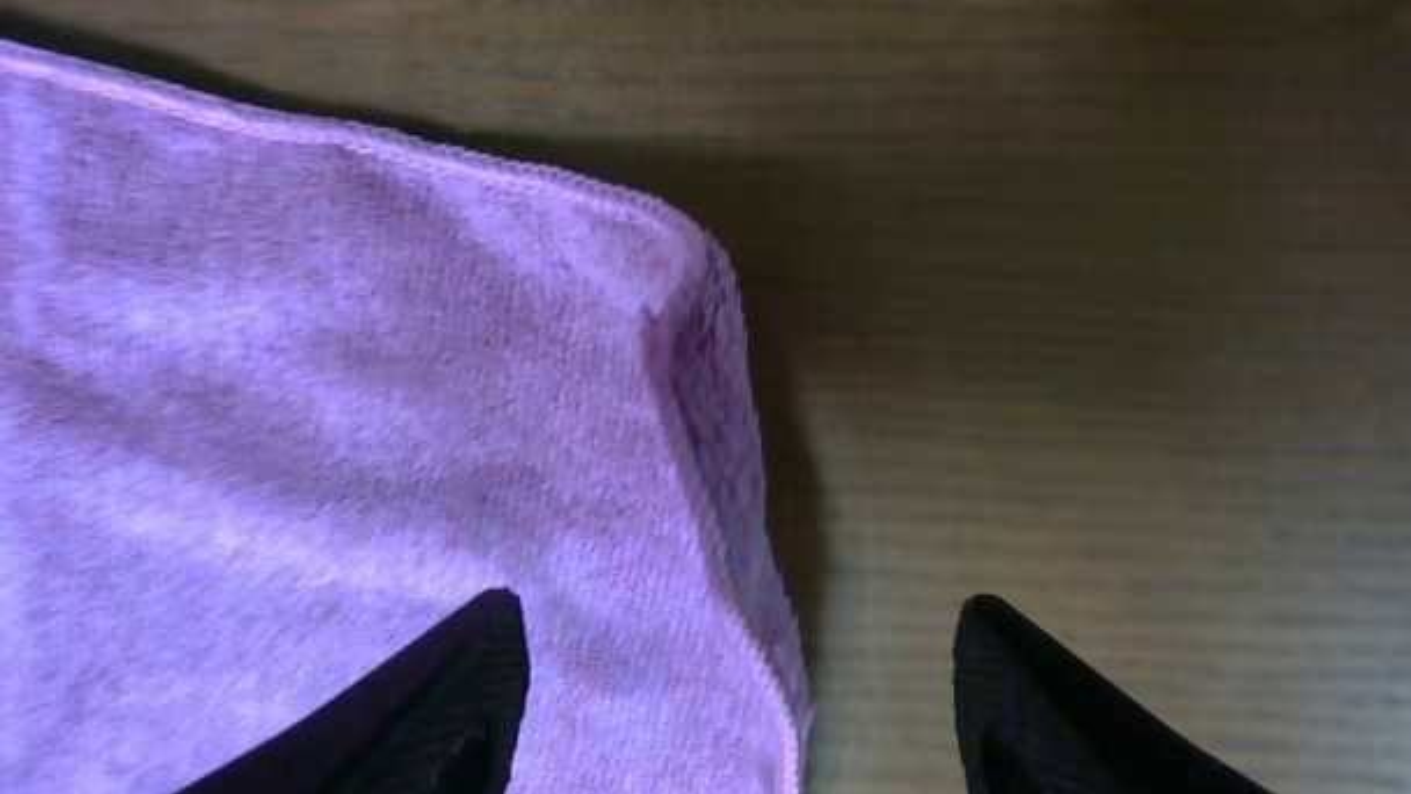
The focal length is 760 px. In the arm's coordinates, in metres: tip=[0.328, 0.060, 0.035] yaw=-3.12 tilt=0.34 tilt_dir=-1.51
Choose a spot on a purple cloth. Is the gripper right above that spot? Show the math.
Purple cloth: at (374, 377)
Spot straight below the gripper: (738, 548)
Error right in the picture ≈ -0.067 m
Error up in the picture ≈ 0.029 m
Picture right, in the arm's axes = (cos(yaw), sin(yaw)) = (cos(-3.12), sin(-3.12)) = (-1.000, -0.022)
Picture up, in the arm's axes = (-sin(yaw), cos(yaw)) = (0.022, -1.000)
Move = error right × picture right + error up × picture up = -0.067 × (-1.000, -0.022) + 0.029 × (0.022, -1.000) = (0.068, -0.028) m
Target = tip + move = (0.328, 0.060) + (0.068, -0.028) = (0.396, 0.032) m
Length of the move = √(0.068² + (-0.028)²) = 0.074 m
Lined up (within 0.02 m)? 0.074 ≥ 0.02, so no
